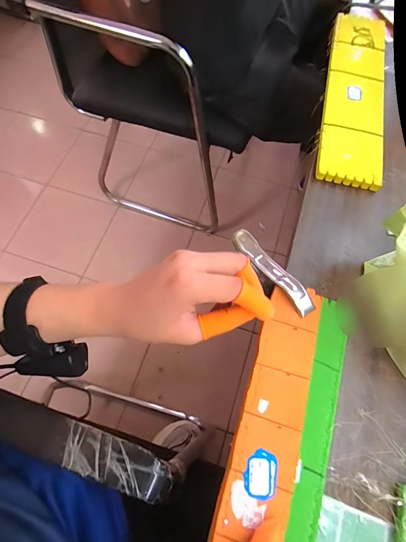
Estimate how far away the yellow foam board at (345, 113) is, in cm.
44.9
